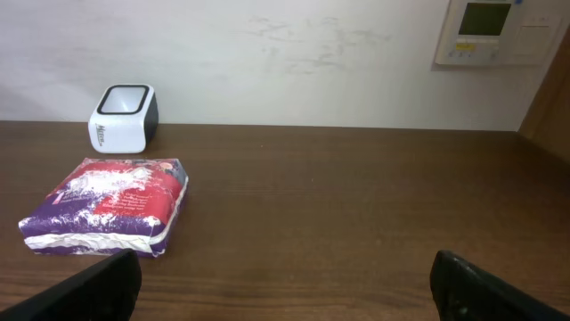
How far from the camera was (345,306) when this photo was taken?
0.263 metres

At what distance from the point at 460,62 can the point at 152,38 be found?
1.910 feet

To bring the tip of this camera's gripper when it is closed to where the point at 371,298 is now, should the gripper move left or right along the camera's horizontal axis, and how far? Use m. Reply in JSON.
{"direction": "right", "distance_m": 0.085}

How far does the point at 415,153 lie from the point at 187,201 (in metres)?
0.403

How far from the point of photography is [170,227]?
305 millimetres

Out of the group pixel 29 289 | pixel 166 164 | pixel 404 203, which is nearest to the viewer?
pixel 29 289

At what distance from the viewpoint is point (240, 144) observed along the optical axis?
0.538 meters

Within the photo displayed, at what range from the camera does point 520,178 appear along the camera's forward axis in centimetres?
46.6

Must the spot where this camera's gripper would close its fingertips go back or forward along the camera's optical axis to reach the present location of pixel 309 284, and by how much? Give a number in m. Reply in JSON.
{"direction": "forward", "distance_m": 0.187}

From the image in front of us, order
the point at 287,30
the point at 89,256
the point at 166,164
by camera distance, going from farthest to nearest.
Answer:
the point at 287,30 > the point at 166,164 > the point at 89,256

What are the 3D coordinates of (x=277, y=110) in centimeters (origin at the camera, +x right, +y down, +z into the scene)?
(-1.0, -10.3, 60.3)

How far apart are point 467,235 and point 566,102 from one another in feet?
1.333

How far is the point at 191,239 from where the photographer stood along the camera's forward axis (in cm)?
32.9

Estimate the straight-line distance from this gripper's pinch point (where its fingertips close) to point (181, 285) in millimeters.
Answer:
223

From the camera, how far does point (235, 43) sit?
537 mm

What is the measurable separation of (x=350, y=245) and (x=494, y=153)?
400mm

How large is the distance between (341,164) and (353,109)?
6.63 inches

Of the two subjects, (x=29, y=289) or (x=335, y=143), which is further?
(x=335, y=143)

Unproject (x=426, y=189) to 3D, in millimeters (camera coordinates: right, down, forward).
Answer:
(214, 45, 429)

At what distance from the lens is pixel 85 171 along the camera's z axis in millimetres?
333

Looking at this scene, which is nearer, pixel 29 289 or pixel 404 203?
pixel 29 289

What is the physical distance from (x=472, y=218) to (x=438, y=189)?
0.066 m

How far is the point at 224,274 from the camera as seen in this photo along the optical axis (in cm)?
28.9

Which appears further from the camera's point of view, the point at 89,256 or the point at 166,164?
the point at 166,164

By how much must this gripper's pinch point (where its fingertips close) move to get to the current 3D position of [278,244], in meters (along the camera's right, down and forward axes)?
(-0.004, 0.061, 0.231)

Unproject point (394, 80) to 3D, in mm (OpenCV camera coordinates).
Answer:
(223, -156, 572)

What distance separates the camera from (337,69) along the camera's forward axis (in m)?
0.561
